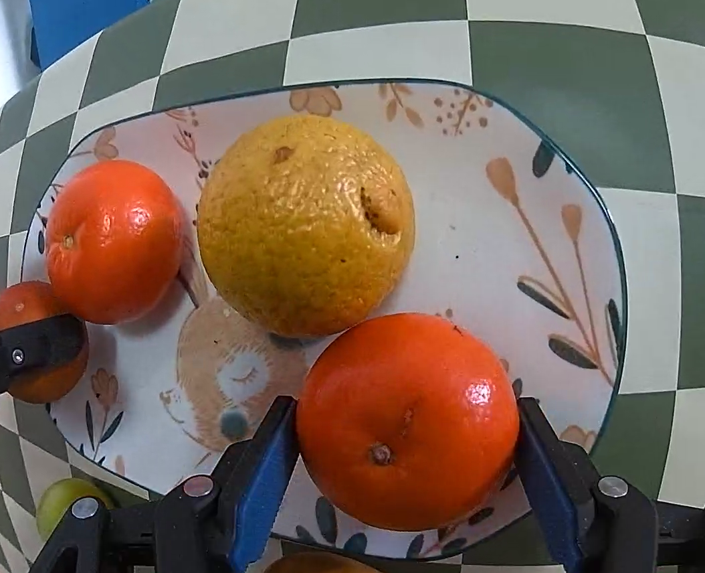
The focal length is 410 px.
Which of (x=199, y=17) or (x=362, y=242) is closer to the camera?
(x=362, y=242)

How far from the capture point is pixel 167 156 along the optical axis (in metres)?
0.16

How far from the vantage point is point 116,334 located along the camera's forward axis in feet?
0.58

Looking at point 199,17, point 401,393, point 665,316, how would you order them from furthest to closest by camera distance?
point 199,17, point 665,316, point 401,393

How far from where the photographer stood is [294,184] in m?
0.09

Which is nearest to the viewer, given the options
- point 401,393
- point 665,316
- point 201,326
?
point 401,393

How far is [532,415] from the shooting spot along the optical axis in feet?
0.31

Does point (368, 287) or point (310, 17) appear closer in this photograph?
point (368, 287)

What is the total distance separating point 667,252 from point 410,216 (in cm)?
10.2

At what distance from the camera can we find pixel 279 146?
92 mm

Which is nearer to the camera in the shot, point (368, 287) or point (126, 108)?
point (368, 287)

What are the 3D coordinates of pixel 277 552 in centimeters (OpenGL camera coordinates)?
(-3.9, -12.2, -16.0)

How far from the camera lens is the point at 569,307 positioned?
114 millimetres

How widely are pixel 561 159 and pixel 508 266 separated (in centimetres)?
3.9

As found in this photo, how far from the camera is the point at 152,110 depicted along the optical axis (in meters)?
0.19

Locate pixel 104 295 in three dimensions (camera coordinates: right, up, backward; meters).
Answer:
(-0.090, -0.003, -0.129)

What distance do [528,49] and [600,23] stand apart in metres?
0.04

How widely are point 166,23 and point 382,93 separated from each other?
170mm

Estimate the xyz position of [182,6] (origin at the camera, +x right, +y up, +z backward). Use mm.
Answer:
(-107, 166, -190)

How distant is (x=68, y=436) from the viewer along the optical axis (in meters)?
0.17

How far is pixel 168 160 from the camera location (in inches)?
6.45

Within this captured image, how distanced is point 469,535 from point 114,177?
0.568 feet

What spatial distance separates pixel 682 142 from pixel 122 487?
32.3 centimetres
